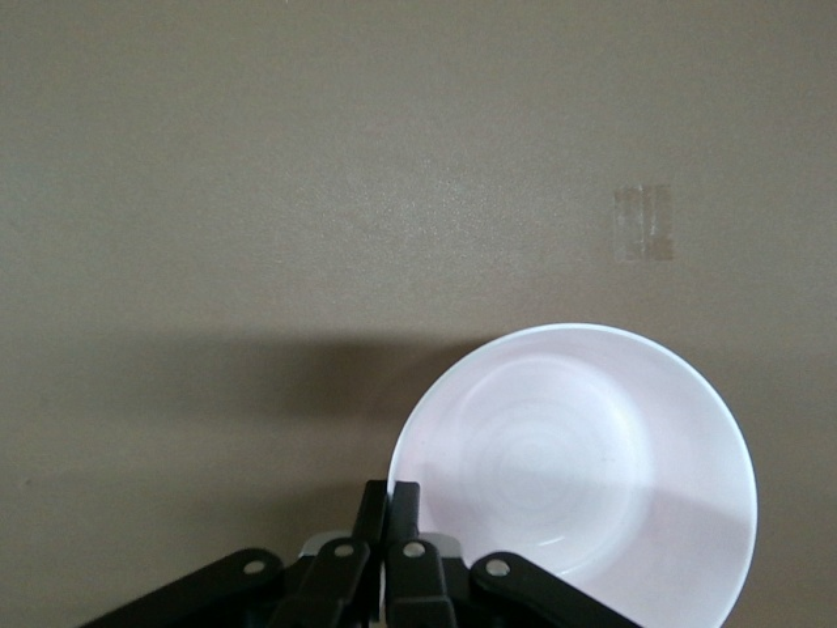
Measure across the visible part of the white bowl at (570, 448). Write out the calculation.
Actual size ≈ 10.9 cm
Edges: (420, 401), (755, 522)
Size in the image = √((755 − 420)² + (522 − 401)²) = 356 px
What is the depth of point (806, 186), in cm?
19.5
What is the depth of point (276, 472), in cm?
19.2
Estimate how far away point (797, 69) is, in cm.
19.3
